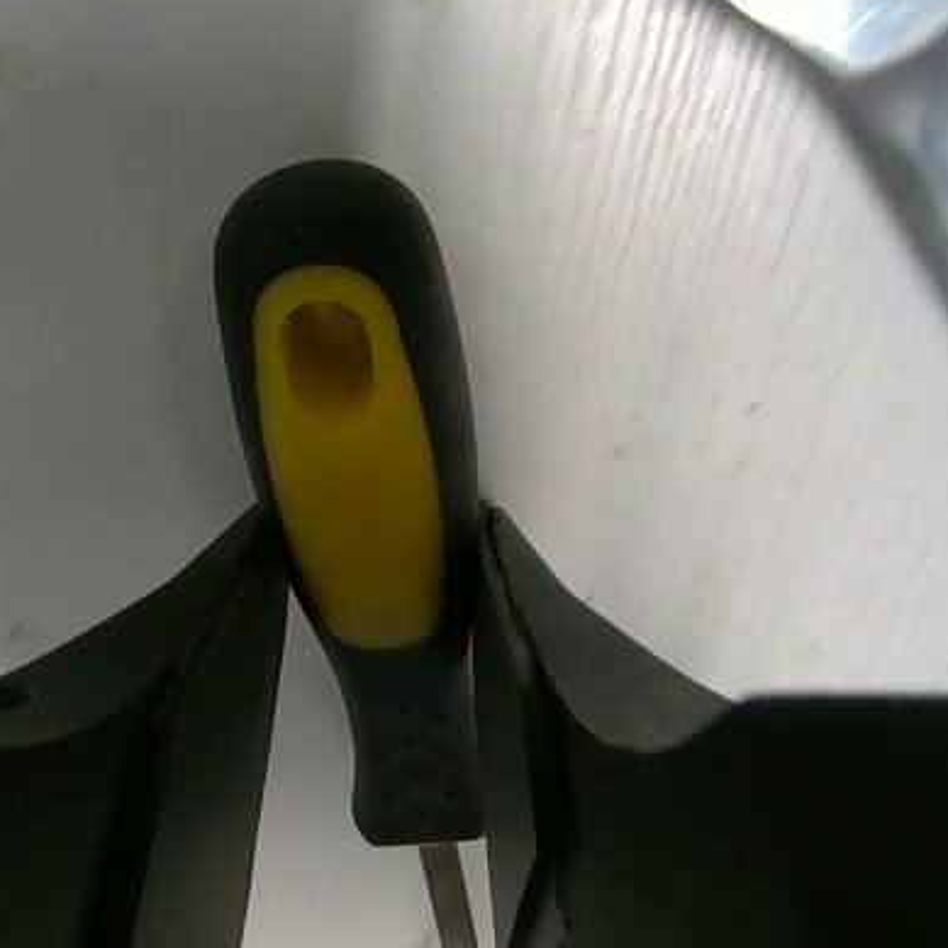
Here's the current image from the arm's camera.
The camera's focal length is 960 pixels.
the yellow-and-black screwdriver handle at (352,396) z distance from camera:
11.2 centimetres
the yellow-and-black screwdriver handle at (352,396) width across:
2.6 centimetres
